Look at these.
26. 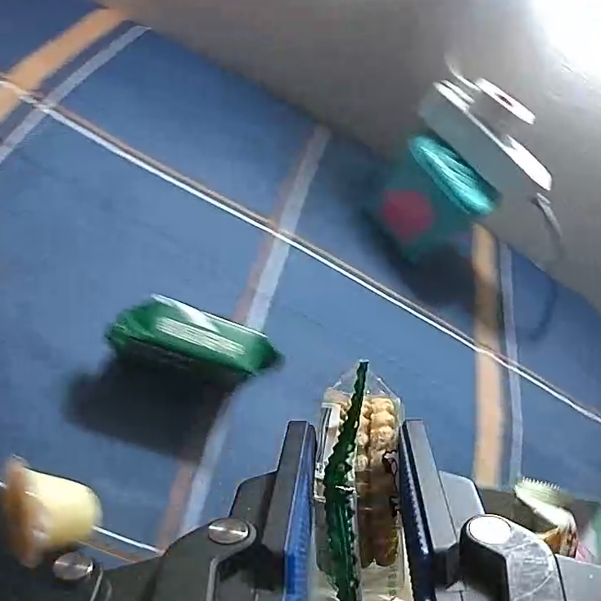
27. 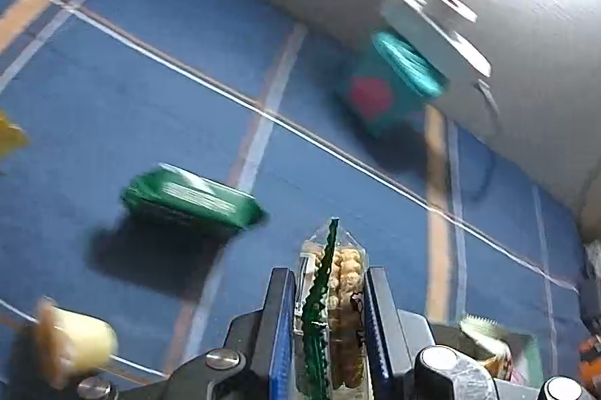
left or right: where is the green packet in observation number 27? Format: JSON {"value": "left"}
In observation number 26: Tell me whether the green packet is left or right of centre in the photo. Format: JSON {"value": "left"}
